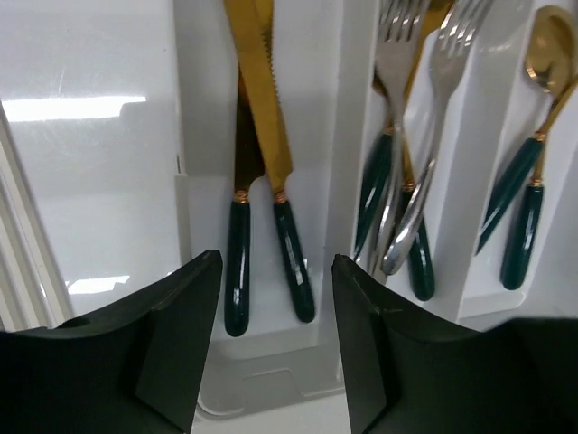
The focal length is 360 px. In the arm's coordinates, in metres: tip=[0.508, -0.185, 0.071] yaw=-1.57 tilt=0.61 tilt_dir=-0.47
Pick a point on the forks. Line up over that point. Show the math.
Forks: at (393, 90)
Going straight down, the gripper lands at: (253, 225)
Error right in the image ≈ 0.074 m
Error up in the image ≈ 0.067 m
Image right, in the arm's axes = (cos(yaw), sin(yaw)) = (cos(-1.57), sin(-1.57)) = (0.001, -1.000)
Image up, in the arm's axes = (-sin(yaw), cos(yaw)) = (1.000, 0.001)
Move = error right × image right + error up × image up = 0.074 × (0.001, -1.000) + 0.067 × (1.000, 0.001) = (0.067, -0.074) m
Target = tip + move = (0.508, -0.185) + (0.067, -0.074) = (0.575, -0.259) m
Distance to move = √(0.067² + (-0.074)²) = 0.100 m
Lined up to begin with (within 0.02 m)? 0.100 ≥ 0.02, so no
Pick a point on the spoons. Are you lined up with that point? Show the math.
Spoons: at (524, 235)
Going straight down, the gripper lands at: (253, 225)
Error right in the image ≈ 0.184 m
Error up in the image ≈ -0.024 m
Image right, in the arm's axes = (cos(yaw), sin(yaw)) = (cos(-1.57), sin(-1.57)) = (0.001, -1.000)
Image up, in the arm's axes = (-sin(yaw), cos(yaw)) = (1.000, 0.001)
Move = error right × image right + error up × image up = 0.184 × (0.001, -1.000) + (-0.024) × (1.000, 0.001) = (-0.024, -0.184) m
Target = tip + move = (0.508, -0.185) + (-0.024, -0.184) = (0.484, -0.369) m
Distance to move = √((-0.024)² + (-0.184)²) = 0.186 m
Lined up (within 0.02 m)? 0.186 ≥ 0.02, so no
